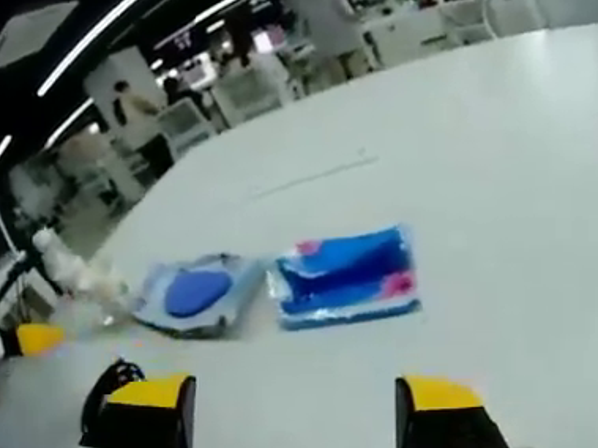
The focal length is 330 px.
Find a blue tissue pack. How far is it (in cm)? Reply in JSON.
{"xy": [346, 280], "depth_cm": 29.8}
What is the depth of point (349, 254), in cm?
32.5
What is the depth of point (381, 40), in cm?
267.0
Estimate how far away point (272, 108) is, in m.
2.617
